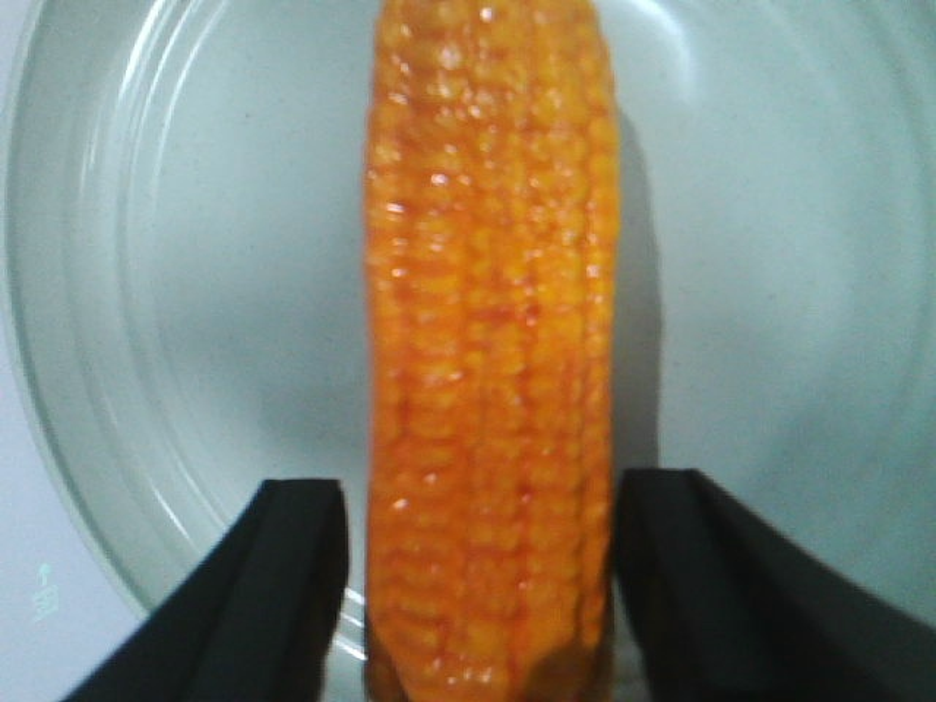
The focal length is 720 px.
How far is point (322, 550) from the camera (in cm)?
10.4
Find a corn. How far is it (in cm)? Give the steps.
Location: (492, 168)
Edges: (373, 351), (609, 351)
Apparent size = 609 − 373 = 236 px
True size ≈ 3.5 cm
Depth = focal length × true size ÷ apparent size = 720 × 3.5 ÷ 236 = 10.7 cm
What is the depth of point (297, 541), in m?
0.100
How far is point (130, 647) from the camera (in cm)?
8.2
